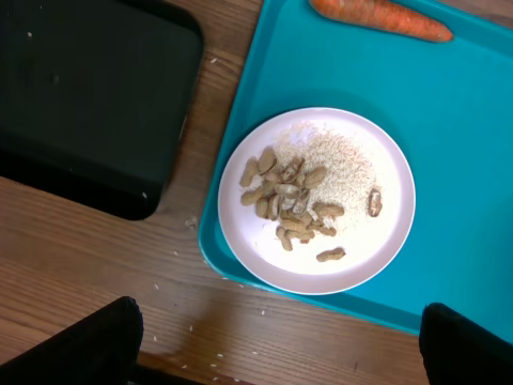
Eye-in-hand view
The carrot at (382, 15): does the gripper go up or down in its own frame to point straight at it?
Up.
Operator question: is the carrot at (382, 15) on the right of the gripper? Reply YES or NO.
YES.
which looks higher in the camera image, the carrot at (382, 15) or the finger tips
The carrot at (382, 15).
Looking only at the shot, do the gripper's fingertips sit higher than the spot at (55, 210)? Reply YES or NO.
NO.
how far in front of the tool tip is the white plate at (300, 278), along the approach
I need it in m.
Approx. 0.216 m.
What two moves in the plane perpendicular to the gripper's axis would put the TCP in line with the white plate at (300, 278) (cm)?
Right 1.9 cm, down 16.7 cm.
